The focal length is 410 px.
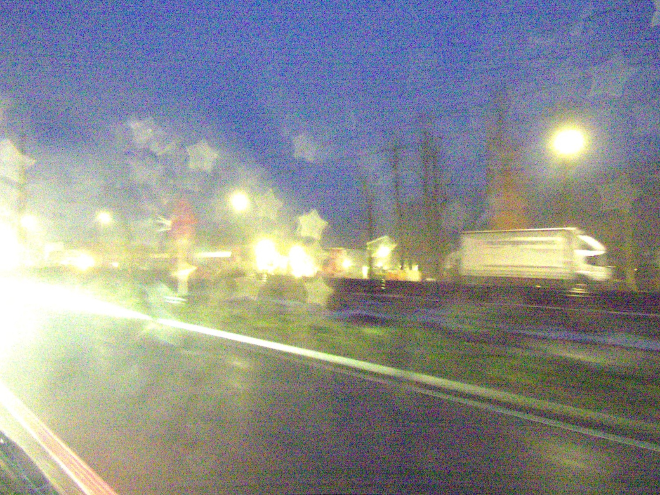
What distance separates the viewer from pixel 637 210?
31381 mm

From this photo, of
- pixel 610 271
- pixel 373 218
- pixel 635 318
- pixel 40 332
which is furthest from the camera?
pixel 373 218

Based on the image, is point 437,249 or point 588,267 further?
point 437,249

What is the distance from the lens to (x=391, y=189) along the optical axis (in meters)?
63.0

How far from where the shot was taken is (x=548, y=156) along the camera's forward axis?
49.0 meters

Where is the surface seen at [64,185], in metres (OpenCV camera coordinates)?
(-23.57, -5.37, 36.98)

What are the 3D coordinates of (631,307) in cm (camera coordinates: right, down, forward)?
(642, 123, 866)

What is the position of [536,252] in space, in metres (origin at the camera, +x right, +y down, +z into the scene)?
(13.42, 0.32, 26.52)

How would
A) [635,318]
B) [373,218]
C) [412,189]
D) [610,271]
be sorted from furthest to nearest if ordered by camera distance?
[373,218]
[412,189]
[610,271]
[635,318]

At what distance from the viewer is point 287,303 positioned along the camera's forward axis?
38.8ft

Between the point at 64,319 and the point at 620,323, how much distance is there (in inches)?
457

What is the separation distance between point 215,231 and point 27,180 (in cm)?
3306

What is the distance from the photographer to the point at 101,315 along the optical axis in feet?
33.8

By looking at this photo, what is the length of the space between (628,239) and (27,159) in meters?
49.1

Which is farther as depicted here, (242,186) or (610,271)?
(610,271)

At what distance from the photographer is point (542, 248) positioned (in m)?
26.2

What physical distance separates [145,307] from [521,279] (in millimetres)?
24089

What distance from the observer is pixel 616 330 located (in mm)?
6729

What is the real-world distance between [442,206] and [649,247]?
29.6m

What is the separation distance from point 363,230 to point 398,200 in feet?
23.2

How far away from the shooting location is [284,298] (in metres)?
12.9

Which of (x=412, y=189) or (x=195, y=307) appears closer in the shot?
(x=195, y=307)

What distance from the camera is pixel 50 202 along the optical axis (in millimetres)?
36202
